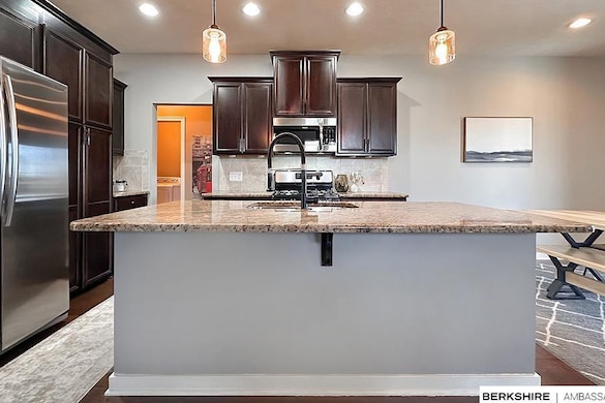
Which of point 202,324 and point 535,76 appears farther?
point 535,76

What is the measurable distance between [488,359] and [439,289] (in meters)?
0.41

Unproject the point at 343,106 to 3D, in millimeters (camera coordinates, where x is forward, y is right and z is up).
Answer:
(4594, 477, 1093)

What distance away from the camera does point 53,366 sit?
85.9 inches

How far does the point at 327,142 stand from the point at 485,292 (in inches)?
119

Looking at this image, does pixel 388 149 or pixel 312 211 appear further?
pixel 388 149

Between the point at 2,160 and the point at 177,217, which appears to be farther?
the point at 2,160

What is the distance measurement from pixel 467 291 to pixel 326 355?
733 mm

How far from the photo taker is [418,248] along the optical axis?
186 centimetres

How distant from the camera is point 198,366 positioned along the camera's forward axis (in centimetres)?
187

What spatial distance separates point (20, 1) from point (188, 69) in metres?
2.38

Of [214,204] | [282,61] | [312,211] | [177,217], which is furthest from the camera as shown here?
[282,61]

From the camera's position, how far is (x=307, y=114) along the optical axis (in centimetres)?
444

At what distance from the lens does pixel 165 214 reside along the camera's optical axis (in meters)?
1.82

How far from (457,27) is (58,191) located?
3.94 metres

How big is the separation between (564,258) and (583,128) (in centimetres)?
277

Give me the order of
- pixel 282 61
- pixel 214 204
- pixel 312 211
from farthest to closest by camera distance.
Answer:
pixel 282 61 > pixel 214 204 > pixel 312 211

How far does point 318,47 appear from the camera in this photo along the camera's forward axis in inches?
185

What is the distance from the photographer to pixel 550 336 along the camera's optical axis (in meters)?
2.62

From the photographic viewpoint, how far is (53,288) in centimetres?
267

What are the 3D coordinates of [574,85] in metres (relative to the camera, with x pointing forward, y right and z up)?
(5.09, 3.47, 1.48)

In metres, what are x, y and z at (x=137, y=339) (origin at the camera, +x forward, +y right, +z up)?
(1.85, -0.78, -0.65)

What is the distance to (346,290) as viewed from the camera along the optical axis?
73.5 inches
